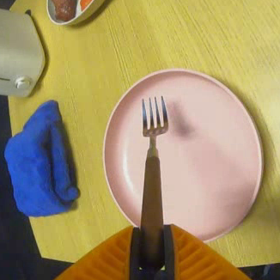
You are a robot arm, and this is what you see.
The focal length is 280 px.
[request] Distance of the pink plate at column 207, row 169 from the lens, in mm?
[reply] 277
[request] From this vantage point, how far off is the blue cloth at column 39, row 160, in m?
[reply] 0.412
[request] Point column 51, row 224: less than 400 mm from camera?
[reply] No
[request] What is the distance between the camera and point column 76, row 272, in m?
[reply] 0.101
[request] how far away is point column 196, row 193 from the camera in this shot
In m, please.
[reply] 0.286
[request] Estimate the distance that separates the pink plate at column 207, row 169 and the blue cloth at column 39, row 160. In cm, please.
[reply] 25.8
